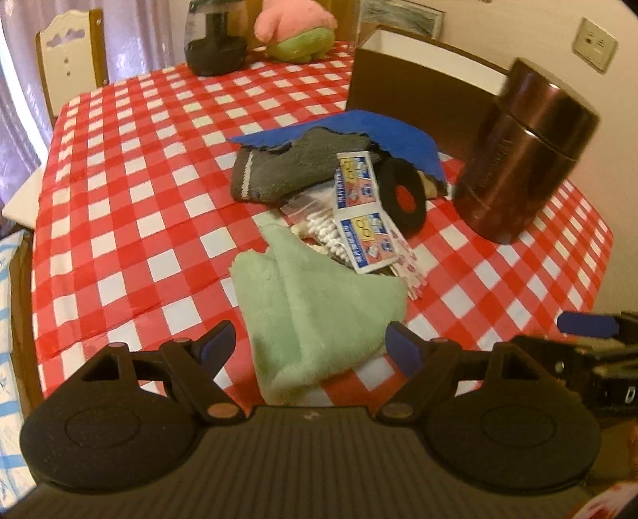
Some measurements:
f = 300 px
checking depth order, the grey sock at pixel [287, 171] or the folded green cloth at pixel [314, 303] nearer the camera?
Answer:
folded green cloth
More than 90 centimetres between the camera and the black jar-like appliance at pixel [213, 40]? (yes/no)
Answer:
no
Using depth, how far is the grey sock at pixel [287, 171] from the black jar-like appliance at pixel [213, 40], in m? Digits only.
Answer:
0.408
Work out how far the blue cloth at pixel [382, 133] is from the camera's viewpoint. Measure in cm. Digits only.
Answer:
29.6
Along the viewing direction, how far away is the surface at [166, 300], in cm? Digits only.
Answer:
22.6
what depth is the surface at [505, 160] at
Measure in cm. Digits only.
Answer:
23.9
